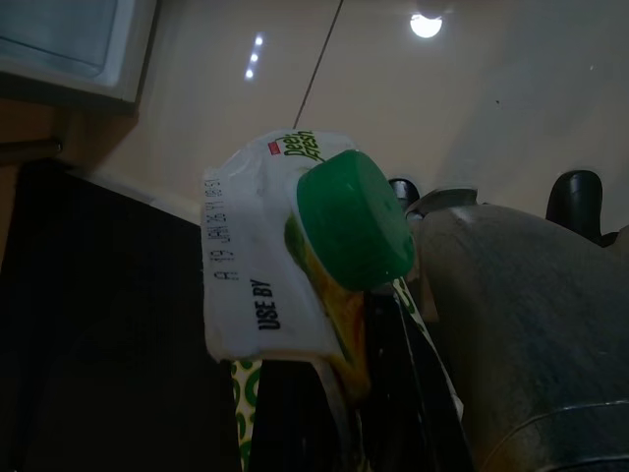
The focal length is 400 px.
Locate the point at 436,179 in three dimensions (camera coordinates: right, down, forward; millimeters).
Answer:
(188, -88, 632)

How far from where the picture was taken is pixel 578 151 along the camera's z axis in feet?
2.020

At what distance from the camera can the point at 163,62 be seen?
0.636 m

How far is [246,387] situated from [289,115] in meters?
0.594

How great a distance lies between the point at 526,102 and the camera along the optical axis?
1.971 feet

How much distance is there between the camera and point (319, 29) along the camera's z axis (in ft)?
1.986

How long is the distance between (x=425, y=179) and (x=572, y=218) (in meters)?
0.232

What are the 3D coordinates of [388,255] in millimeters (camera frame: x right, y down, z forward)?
(12, 3, 66)

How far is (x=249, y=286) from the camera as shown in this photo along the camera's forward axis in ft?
0.210

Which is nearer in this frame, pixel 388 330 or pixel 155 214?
pixel 388 330

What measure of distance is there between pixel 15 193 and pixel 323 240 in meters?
0.839

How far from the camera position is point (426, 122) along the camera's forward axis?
0.616 m

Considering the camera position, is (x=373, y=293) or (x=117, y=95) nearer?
(x=373, y=293)

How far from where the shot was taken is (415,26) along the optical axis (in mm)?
593

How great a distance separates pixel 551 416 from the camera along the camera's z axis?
0.356ft

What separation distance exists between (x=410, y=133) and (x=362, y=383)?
0.599 m

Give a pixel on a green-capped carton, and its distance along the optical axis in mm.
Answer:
(314, 256), 68 mm
